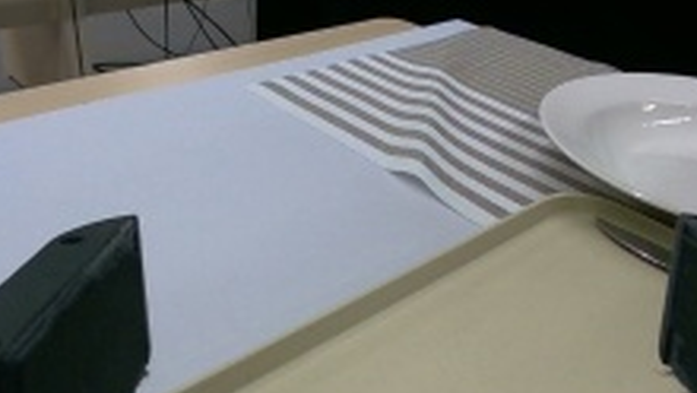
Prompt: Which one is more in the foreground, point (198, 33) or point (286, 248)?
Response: Point (286, 248) is the nearer one.

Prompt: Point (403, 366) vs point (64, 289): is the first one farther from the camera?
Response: Yep

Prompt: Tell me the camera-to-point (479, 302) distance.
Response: Its depth is about 31.8 centimeters.

